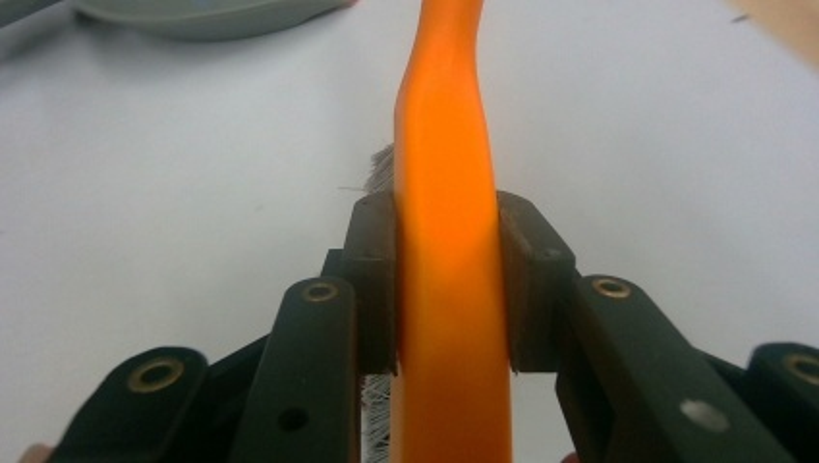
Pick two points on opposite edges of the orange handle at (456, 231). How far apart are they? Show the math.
True span ~ 2.1 cm
Edge pixels: (400, 231), (497, 231)
Span in the image = 497 - 400 = 97 px
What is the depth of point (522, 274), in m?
0.079
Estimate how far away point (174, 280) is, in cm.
19.5
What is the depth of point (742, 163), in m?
0.201
